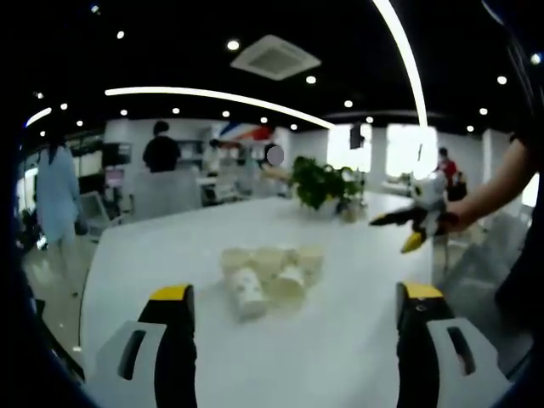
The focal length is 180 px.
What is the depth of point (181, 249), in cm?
52.5
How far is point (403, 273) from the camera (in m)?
0.419
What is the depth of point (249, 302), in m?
0.274
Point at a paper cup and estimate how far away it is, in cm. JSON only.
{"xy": [244, 285], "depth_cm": 30.4}
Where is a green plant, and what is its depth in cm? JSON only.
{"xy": [318, 183], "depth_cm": 81.5}
